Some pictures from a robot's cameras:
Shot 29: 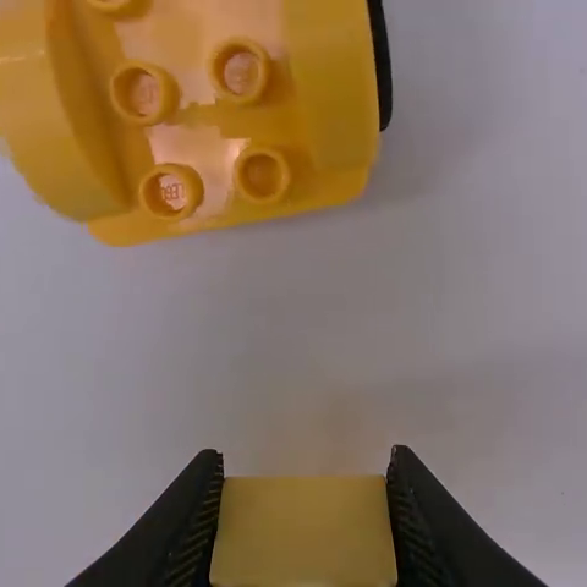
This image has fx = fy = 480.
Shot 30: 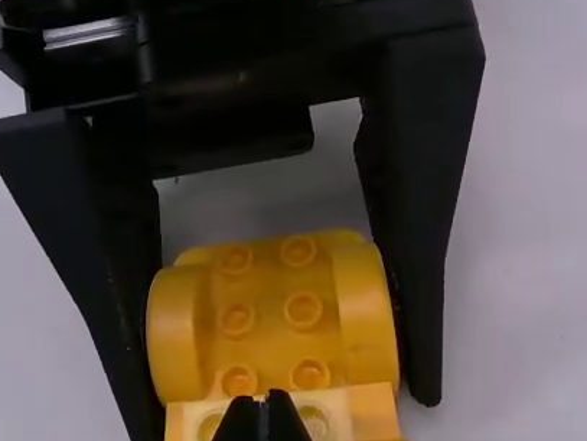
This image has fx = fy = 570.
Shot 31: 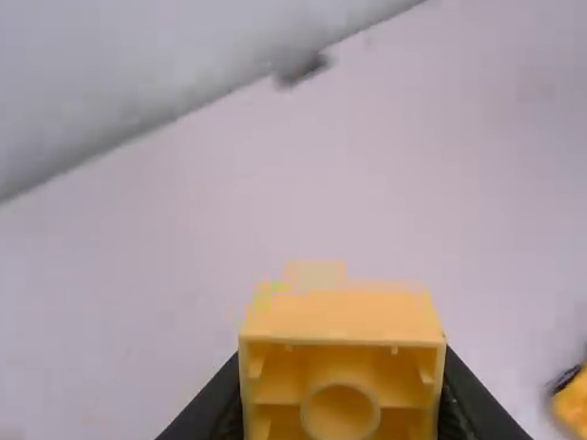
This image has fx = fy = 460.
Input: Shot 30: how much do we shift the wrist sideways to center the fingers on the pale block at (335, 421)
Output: Right by 0.5 inches
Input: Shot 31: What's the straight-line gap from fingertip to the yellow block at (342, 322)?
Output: 1.0 inches
